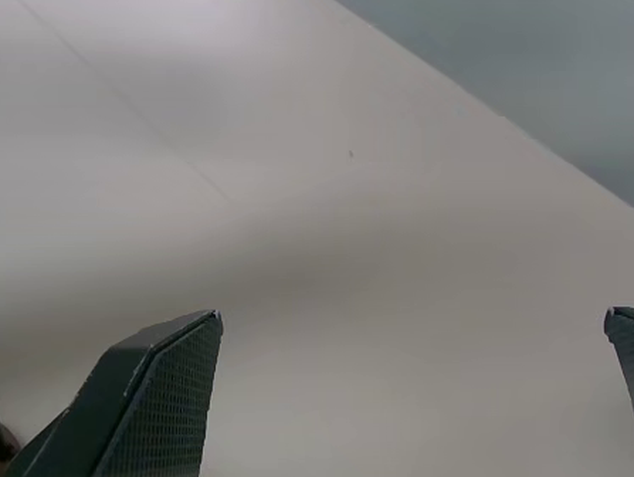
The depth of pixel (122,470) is 6 cm.
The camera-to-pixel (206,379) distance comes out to 10 cm.
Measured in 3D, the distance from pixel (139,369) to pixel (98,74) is 55 cm.
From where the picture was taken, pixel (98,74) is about 56 cm away.
